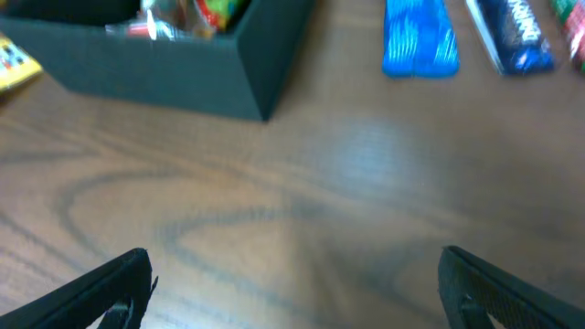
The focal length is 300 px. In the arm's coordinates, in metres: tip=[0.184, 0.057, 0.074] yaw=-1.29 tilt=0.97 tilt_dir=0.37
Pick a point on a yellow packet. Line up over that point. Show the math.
Yellow packet: pixel (21, 68)
Spot straight below the gripper: (310, 301)
Error right in the picture ~ -0.286 m
Error up in the picture ~ 0.215 m
Picture right, in the arm's axes = (cos(yaw), sin(yaw)) = (cos(-1.29), sin(-1.29)) = (0.277, -0.961)
Picture up, in the arm's axes = (-sin(yaw), cos(yaw)) = (0.961, 0.277)
Move = error right * picture right + error up * picture up = -0.286 * (0.277, -0.961) + 0.215 * (0.961, 0.277) = (0.127, 0.334) m
New position = tip + move = (0.184, 0.057) + (0.127, 0.334) = (0.311, 0.391) m
Length of the move = sqrt(0.127**2 + 0.334**2) = 0.357 m
Lined up to begin with (within 0.02 m)? 0.357 >= 0.02, so no
